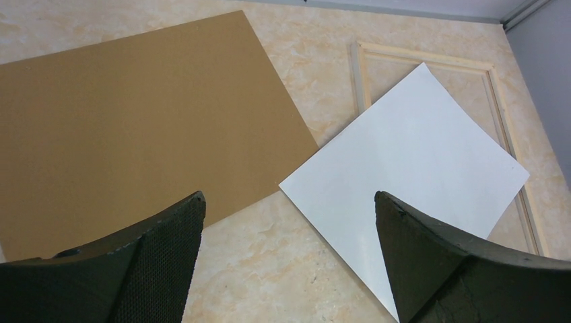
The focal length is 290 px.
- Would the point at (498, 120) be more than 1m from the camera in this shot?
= no
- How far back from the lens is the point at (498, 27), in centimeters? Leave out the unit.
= 69.6
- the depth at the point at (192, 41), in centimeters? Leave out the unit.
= 45.9
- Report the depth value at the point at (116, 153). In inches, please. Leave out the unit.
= 15.0
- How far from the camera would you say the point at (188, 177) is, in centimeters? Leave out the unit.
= 39.8
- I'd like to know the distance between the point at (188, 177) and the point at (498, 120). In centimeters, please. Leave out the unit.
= 61.7
